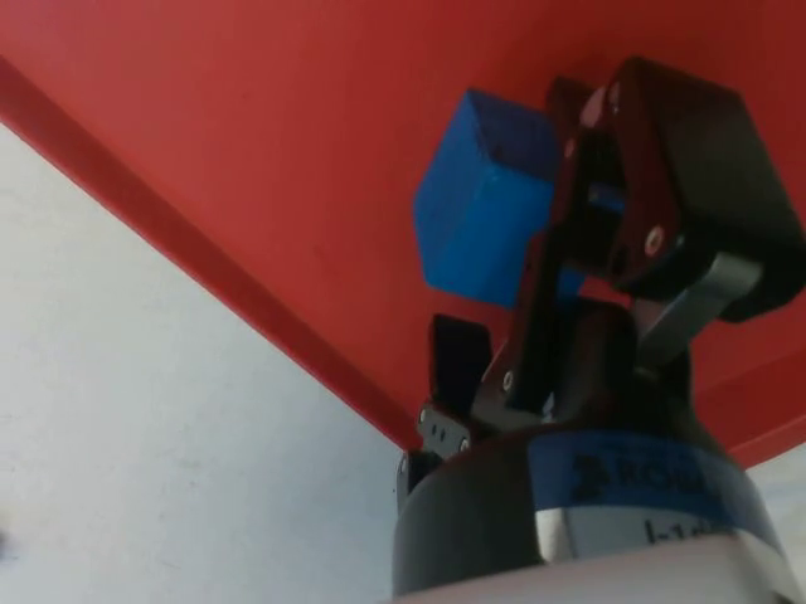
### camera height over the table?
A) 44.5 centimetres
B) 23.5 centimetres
B)

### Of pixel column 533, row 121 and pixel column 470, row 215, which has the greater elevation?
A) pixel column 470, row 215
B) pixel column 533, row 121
A)

